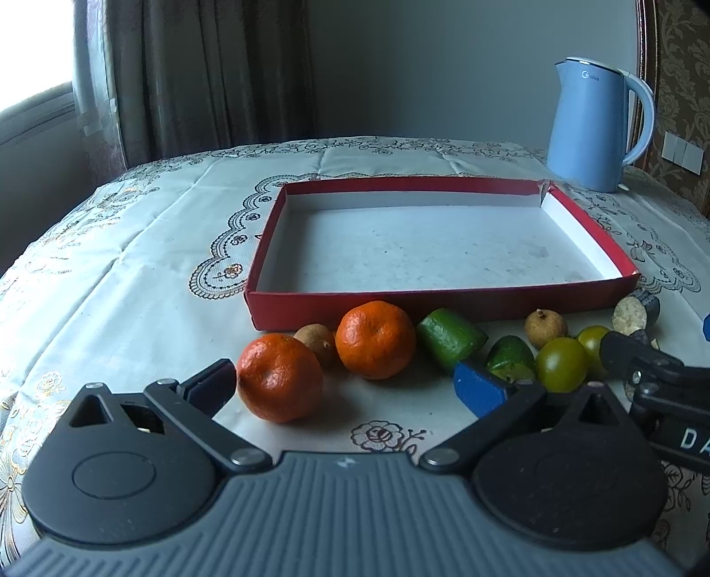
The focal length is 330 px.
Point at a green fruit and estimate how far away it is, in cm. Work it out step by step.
Pixel: (447, 335)
Opposite edges: (430, 352), (467, 320)
Apparent size = sqrt((467 - 430)^2 + (352 - 320)^2) = 49 px
Physical size ≈ 2.8 cm
Distance from the camera = focal length * physical size / apparent size = 330 * 2.8 / 49 = 18.9 cm
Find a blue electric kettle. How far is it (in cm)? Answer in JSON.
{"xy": [588, 153], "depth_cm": 41.8}
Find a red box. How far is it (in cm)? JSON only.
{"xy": [489, 249], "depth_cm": 28.8}
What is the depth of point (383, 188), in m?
0.349
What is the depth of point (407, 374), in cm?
18.6
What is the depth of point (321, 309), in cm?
20.0
